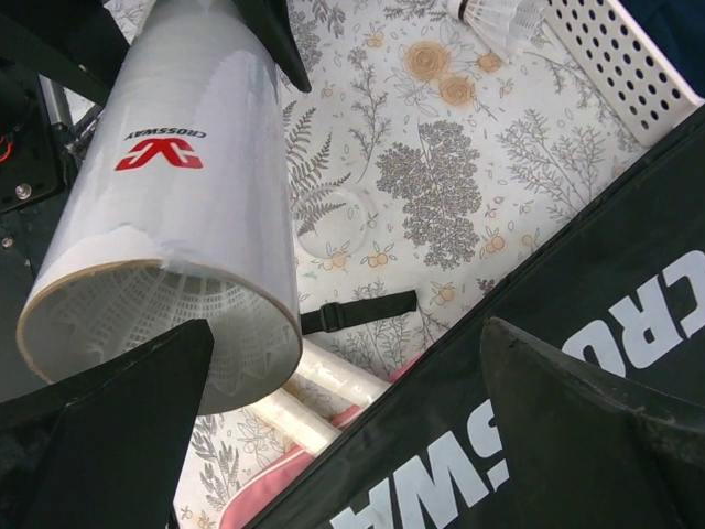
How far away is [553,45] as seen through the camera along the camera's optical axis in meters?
0.424

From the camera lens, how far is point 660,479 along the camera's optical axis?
0.210 feet

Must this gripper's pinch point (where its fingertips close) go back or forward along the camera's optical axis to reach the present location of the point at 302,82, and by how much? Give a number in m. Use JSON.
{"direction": "forward", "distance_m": 0.061}

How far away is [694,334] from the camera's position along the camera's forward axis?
0.338 meters

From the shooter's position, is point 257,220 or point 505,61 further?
point 505,61

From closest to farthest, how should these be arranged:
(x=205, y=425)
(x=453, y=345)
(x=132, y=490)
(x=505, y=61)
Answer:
(x=132, y=490), (x=453, y=345), (x=205, y=425), (x=505, y=61)

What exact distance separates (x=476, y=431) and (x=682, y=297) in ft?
0.579

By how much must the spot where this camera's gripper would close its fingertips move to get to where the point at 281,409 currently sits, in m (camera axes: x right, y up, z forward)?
(-0.050, -0.087, 0.201)

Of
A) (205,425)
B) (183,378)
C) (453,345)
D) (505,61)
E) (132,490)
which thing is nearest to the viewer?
(132,490)

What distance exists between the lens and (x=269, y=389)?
0.132 metres

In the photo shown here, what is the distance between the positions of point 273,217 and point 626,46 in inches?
13.85

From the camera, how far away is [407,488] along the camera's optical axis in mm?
328

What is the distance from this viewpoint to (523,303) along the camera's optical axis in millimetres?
335

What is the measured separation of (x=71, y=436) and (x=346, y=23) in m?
0.454

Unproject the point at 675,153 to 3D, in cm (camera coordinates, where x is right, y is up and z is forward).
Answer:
(21.1, 7.2, 31.1)

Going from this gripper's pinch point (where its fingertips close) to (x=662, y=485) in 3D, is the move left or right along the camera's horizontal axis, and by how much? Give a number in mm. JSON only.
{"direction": "right", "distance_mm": 45}

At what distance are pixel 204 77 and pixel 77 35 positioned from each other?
0.294 feet

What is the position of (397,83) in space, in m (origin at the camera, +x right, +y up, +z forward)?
(0.040, 0.164, 0.432)

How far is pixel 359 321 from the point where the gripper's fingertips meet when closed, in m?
0.244

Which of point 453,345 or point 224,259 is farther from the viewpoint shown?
point 453,345

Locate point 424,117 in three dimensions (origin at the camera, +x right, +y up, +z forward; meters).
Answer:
(0.064, 0.130, 0.423)

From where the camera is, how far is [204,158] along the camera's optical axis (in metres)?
0.117

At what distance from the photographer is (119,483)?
0.298 ft

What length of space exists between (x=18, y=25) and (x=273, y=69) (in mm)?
89

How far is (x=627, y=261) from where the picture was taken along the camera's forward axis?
13.35 inches

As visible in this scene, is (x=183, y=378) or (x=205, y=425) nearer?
(x=183, y=378)

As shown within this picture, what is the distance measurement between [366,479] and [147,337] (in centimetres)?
24.3
